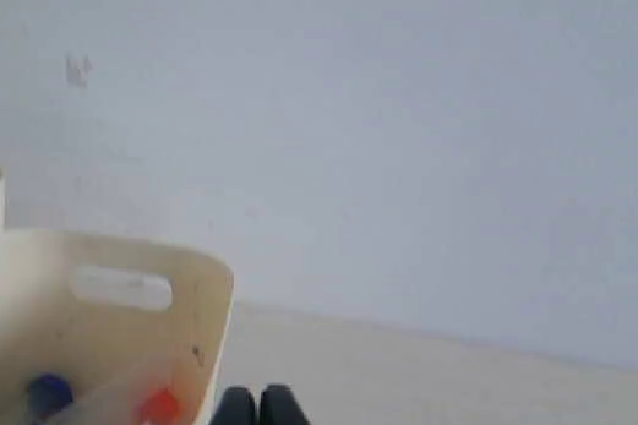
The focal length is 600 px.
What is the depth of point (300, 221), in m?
0.661
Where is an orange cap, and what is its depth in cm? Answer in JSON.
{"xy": [159, 409], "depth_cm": 48.3}
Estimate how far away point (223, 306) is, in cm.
43.0
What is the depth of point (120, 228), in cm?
69.1
